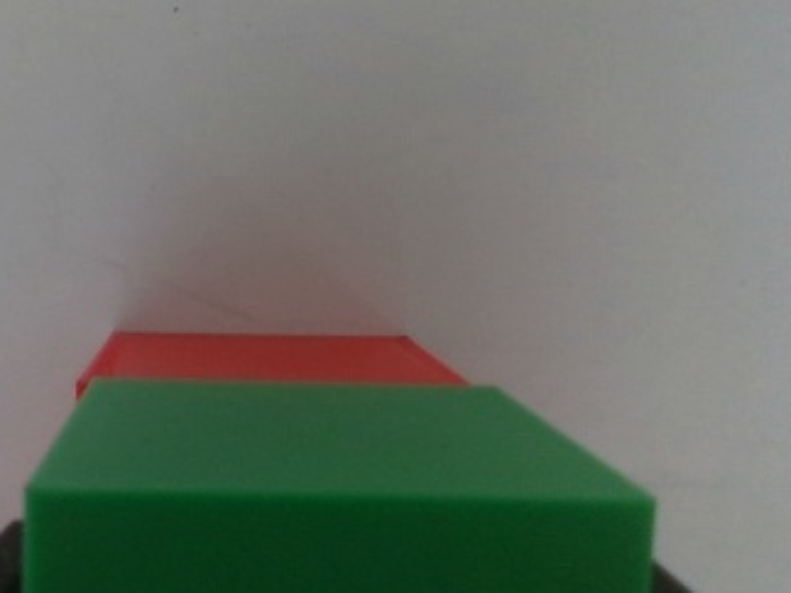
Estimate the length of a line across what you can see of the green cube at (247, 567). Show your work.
Real size ≈ 5.5 cm
Edges: (25, 567), (650, 567)
Apparent size = 650 − 25 = 625 px
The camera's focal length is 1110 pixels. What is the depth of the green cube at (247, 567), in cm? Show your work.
Depth = focal length × real size / apparent size = 1110 × 5.5 / 625 = 9.8 cm
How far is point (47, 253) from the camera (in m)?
0.18
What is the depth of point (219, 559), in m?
0.10
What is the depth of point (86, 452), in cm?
10.8
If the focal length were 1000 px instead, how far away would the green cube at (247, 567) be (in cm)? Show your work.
Depth = focal length × real size / apparent size = 1000 × 5.5 / 625 = 8.8 cm
